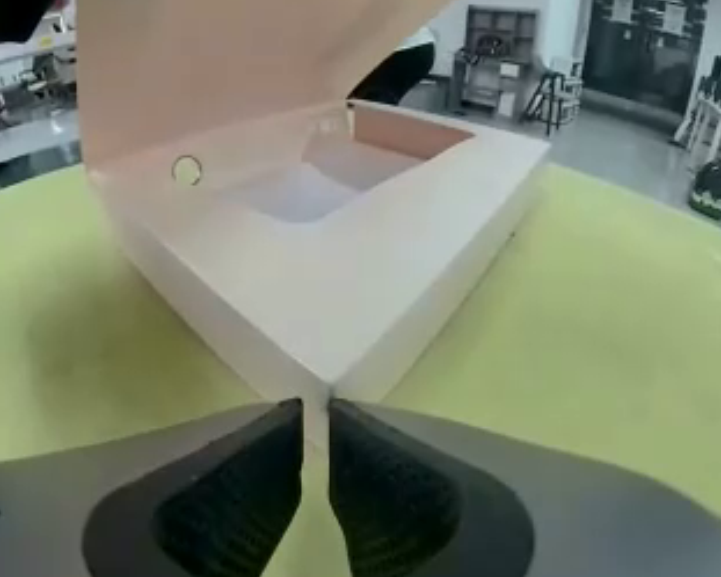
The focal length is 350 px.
nearer item, the spot at (x=545, y=66) vs the spot at (x=124, y=325): spot at (x=124, y=325)
measured depth of the spot at (x=596, y=8) (cm): 404.6
depth to the spot at (x=525, y=105) (cm): 354.1
distance from camera to the spot at (x=10, y=202) (cm): 29.8
the spot at (x=59, y=276) distance to camera (cm): 22.3
sensor-to-spot at (x=61, y=388) distance (cm): 16.1
direct distance the spot at (x=10, y=202)–the spot at (x=61, y=388) (cm): 33.1
